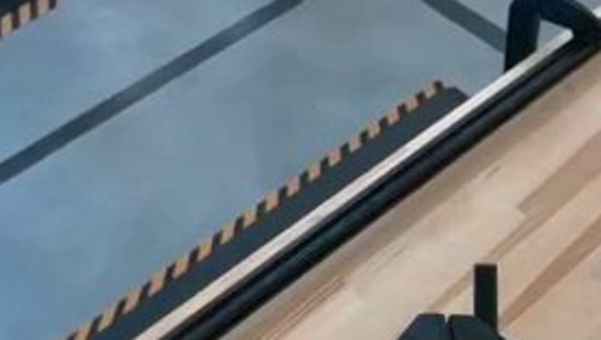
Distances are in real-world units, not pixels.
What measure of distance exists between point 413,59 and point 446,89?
0.519 feet

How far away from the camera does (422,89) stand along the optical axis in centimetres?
189.2

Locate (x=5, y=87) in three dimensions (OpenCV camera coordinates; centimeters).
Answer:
(-85.4, -23.4, 219.5)

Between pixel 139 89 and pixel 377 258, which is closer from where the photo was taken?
pixel 377 258

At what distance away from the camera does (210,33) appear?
2198 millimetres

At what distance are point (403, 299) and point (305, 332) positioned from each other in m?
0.078

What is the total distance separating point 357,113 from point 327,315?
54.34 inches

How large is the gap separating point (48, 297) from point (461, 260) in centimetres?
135.8

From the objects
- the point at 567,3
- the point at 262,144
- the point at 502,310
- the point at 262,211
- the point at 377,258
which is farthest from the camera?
the point at 262,144

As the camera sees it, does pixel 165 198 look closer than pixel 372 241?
No

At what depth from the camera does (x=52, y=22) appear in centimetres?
235.8

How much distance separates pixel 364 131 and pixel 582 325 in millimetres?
1370

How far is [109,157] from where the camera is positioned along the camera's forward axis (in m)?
1.935

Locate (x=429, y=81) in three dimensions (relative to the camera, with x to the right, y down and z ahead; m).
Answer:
(0.355, -0.240, 1.913)

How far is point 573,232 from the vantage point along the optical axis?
1.752ft

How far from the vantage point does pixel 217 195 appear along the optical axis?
5.836ft

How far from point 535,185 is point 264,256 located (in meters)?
0.231

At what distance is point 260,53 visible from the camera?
6.892 feet

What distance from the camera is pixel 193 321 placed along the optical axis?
20.95 inches

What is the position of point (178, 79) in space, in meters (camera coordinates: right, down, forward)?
(-0.341, -0.254, 2.089)

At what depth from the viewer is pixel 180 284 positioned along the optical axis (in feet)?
5.337

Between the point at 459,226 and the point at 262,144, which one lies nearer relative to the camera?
the point at 459,226

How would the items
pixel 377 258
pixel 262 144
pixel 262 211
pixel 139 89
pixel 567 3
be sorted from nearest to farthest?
pixel 377 258 < pixel 567 3 < pixel 262 211 < pixel 262 144 < pixel 139 89
